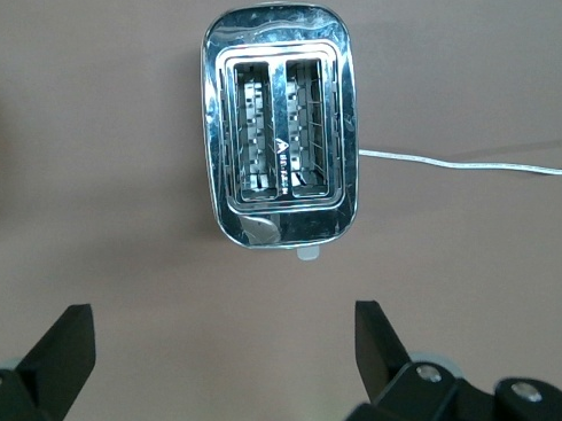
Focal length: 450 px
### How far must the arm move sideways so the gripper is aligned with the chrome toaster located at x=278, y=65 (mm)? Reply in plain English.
To be in line with the chrome toaster located at x=278, y=65, the fingertips should slide 37 mm right.

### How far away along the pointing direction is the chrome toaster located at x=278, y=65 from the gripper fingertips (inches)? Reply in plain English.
The axial distance from the jaws to the chrome toaster located at x=278, y=65 is 11.4 in.

